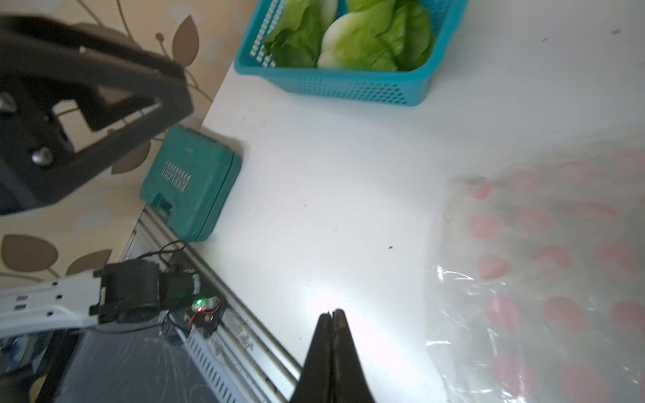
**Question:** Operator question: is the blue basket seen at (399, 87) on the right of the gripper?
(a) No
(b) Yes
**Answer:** (b)

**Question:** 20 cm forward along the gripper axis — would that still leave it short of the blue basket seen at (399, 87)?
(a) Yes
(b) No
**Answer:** (a)

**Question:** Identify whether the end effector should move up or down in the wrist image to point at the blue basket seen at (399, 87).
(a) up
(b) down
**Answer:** (a)

